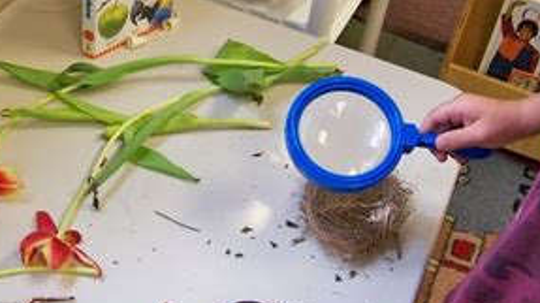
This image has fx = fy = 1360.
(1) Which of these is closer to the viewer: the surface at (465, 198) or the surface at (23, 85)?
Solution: surface at (23, 85)
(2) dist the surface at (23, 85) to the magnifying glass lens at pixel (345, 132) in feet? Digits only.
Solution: 1.1
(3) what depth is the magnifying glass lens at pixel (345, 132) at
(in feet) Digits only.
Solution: 4.2
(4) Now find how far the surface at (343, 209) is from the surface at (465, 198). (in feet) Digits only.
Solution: 2.8
